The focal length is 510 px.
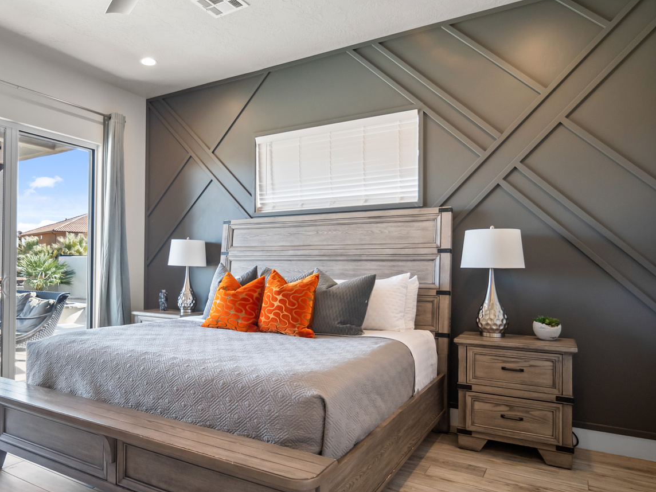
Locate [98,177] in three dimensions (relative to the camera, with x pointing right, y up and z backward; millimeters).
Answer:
(-2274, 685, -4716)

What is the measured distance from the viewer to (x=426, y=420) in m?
3.24

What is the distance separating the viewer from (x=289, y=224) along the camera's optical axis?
171 inches

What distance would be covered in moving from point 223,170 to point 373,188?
1.50m

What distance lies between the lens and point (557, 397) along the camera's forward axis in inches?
123

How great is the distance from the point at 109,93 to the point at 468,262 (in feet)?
12.2

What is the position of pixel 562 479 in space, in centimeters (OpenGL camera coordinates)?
(122, -127, -296)

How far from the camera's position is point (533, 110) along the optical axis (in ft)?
12.3

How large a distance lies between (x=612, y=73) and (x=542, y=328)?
5.37 feet

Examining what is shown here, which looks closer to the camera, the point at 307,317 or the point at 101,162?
the point at 307,317

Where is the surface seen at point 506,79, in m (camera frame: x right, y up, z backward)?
(1.16, 1.12, -3.84)

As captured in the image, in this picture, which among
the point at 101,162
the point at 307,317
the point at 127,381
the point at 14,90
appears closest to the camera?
the point at 127,381

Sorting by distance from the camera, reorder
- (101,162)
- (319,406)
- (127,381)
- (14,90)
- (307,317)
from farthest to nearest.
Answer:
(101,162)
(14,90)
(307,317)
(127,381)
(319,406)

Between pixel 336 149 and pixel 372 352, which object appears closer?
pixel 372 352

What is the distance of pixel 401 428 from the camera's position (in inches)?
104

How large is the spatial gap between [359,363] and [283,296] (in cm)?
102

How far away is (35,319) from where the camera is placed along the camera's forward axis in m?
3.96

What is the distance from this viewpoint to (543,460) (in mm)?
3199

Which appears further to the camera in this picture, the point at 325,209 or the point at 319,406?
the point at 325,209

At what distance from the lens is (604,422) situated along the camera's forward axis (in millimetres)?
3473

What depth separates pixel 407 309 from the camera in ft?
11.9

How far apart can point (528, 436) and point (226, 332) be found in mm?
1872

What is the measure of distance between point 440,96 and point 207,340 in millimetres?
2507
